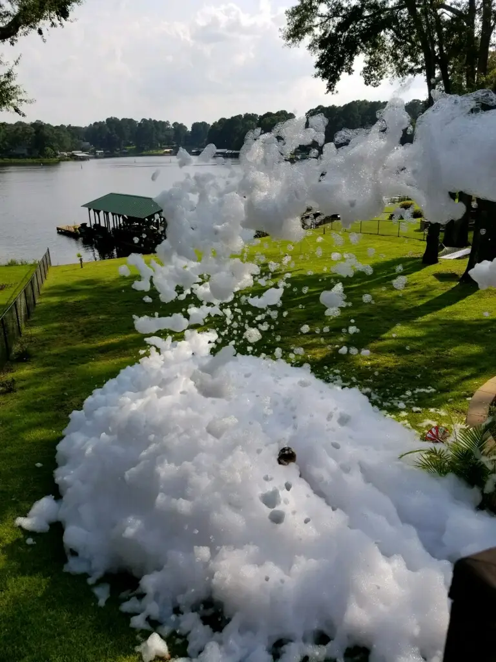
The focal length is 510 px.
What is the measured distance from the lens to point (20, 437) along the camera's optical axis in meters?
8.47

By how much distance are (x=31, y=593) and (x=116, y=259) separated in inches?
826

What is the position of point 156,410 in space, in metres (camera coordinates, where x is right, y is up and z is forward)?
(-1.27, -1.10, 7.07)

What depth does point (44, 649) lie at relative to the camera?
471 centimetres

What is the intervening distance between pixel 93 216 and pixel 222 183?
2077 inches

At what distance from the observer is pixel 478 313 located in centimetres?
1383

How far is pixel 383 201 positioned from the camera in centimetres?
608

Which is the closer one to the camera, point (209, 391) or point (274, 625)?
point (274, 625)

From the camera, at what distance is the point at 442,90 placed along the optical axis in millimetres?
18828

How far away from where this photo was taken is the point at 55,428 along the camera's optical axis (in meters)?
8.73

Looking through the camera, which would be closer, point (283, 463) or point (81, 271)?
point (283, 463)

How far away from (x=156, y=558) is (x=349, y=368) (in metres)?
6.26

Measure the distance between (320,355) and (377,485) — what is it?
206 inches

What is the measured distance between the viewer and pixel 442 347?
1155 centimetres

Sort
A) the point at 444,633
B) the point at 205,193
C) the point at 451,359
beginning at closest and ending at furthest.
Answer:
the point at 444,633 → the point at 205,193 → the point at 451,359

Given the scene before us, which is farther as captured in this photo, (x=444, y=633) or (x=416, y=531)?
(x=416, y=531)

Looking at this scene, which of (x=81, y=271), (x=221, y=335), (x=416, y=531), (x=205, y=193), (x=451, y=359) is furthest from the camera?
(x=81, y=271)

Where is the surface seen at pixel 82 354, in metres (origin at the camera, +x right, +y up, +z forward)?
(-3.95, -0.56, 12.13)

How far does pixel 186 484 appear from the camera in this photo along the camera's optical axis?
19.4 feet

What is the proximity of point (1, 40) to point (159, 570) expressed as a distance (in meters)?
20.2

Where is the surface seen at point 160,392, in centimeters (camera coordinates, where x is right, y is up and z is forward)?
(-132, -92, 767)

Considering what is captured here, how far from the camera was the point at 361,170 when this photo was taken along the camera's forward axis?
238 inches

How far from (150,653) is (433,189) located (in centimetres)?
540
